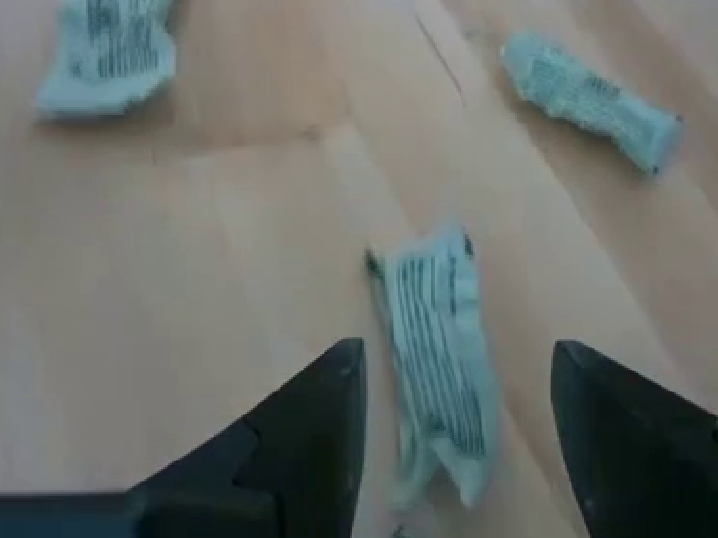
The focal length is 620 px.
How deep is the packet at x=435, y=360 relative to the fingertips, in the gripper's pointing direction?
0.5 inches

